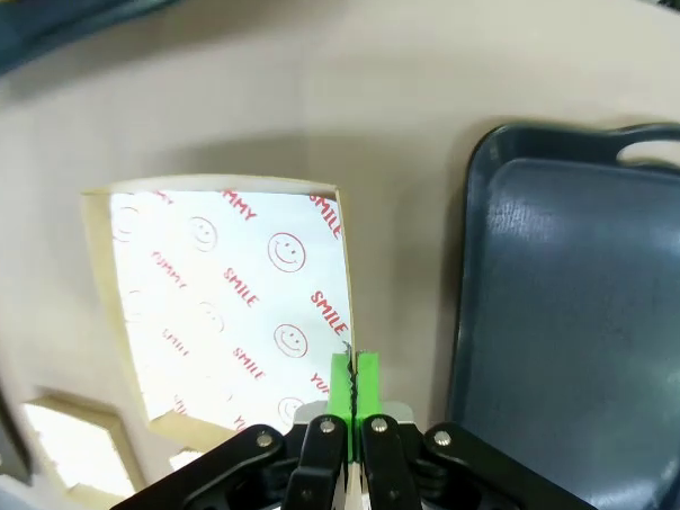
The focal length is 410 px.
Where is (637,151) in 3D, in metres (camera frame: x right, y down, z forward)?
(0.184, -0.066, 0.201)

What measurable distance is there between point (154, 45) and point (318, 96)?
0.376 ft

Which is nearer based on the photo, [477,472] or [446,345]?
[477,472]

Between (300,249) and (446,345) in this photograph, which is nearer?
(300,249)

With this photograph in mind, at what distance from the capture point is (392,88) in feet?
0.70

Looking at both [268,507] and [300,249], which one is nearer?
[268,507]

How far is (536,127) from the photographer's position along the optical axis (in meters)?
0.19

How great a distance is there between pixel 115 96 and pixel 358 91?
16.2 cm

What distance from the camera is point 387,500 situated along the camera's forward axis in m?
0.07

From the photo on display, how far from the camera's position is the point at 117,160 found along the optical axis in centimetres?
24.4

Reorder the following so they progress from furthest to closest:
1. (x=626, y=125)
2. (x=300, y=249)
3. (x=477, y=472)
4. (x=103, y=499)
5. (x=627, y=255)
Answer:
(x=103, y=499), (x=627, y=255), (x=626, y=125), (x=300, y=249), (x=477, y=472)

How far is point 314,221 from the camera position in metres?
0.14

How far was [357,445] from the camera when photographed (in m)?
0.11

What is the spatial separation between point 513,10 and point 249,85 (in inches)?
6.28

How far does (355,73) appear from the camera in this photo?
0.21 metres

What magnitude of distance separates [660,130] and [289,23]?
21.9cm

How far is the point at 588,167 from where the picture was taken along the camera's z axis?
21.1cm

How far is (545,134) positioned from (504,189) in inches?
1.65

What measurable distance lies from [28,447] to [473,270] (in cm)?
54.2

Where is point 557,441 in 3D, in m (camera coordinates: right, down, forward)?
(0.170, 0.145, 0.264)

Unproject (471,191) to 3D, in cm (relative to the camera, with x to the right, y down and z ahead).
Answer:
(6.7, -3.3, 20.1)

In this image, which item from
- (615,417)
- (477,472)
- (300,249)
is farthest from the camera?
(615,417)

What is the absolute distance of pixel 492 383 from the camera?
25.6cm
